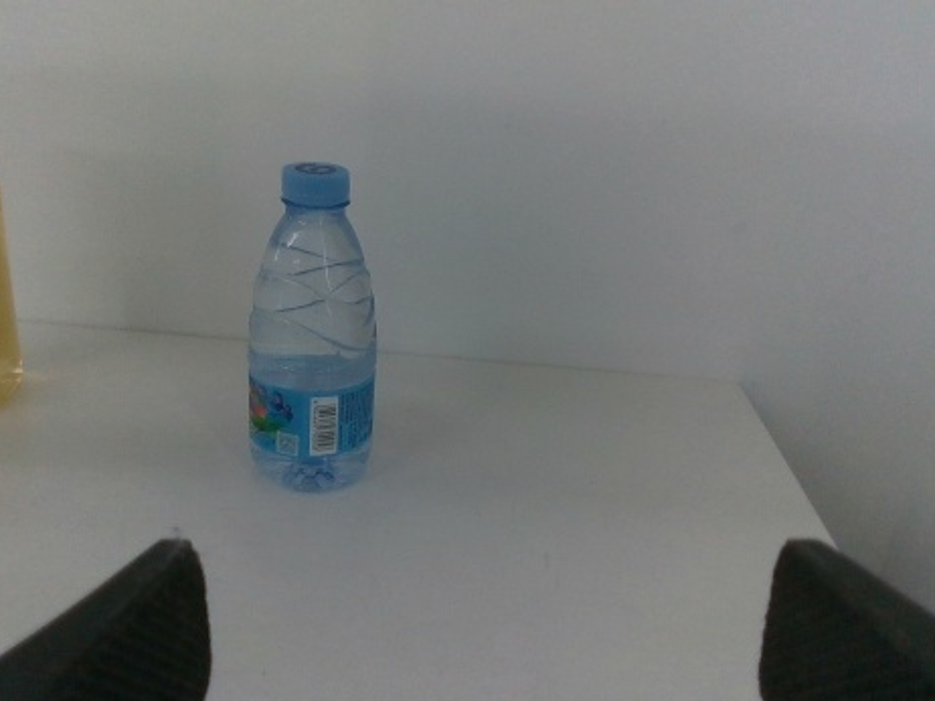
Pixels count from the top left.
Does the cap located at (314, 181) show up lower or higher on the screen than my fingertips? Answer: Higher.
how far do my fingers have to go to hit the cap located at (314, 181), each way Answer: Left by 2.6 inches; up by 0.1 inches; forward by 12.8 inches.
